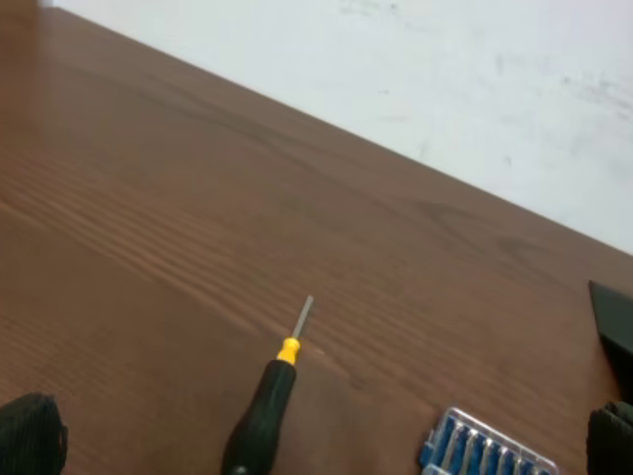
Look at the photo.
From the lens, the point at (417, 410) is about 0.32 m away.
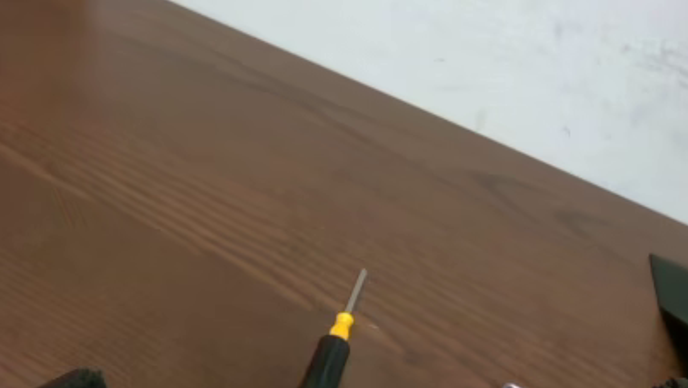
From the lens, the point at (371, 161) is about 0.50 m away.
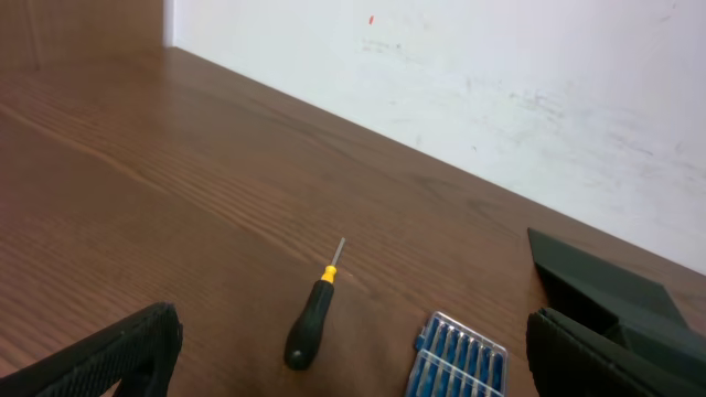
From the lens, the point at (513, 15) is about 0.48 m away.
